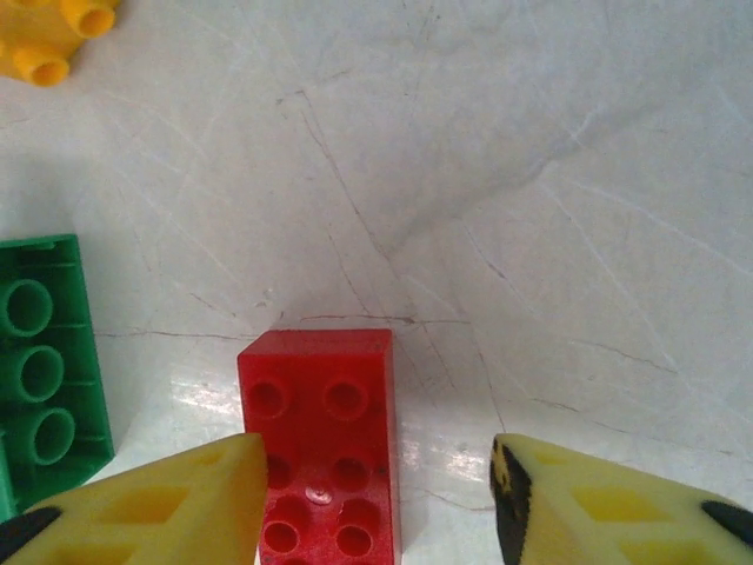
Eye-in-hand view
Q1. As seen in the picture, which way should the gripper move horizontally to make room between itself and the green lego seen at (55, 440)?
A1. right

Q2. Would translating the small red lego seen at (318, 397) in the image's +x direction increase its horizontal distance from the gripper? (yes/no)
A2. no

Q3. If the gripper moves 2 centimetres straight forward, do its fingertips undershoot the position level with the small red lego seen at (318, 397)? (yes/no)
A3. no

